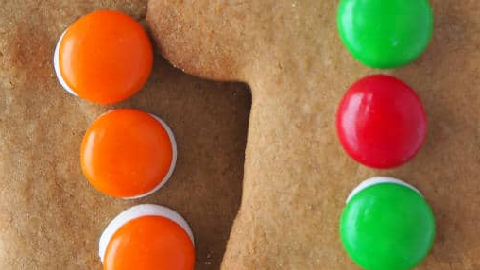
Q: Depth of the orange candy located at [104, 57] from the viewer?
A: Roughly 19.2 cm.
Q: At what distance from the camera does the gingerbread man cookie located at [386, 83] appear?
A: Looks like 18.5 cm.
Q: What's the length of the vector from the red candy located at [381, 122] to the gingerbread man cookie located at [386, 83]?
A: They're about 0.6 cm apart.
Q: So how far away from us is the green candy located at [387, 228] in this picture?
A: Depth: 18.4 cm.
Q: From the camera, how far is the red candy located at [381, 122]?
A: Depth: 18.3 cm.
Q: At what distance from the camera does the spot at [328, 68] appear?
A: The depth is 19.2 cm.
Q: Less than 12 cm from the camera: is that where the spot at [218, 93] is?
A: nope
